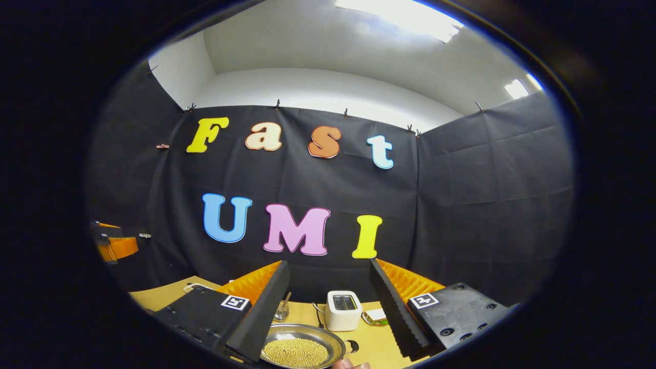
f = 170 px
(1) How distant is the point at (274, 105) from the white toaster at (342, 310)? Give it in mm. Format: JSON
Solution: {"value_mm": 1532}
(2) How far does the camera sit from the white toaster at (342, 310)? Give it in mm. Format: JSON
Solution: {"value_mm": 457}
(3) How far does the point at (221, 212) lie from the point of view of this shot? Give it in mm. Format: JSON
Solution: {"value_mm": 808}
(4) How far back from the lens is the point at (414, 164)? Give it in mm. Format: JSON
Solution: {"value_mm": 1102}
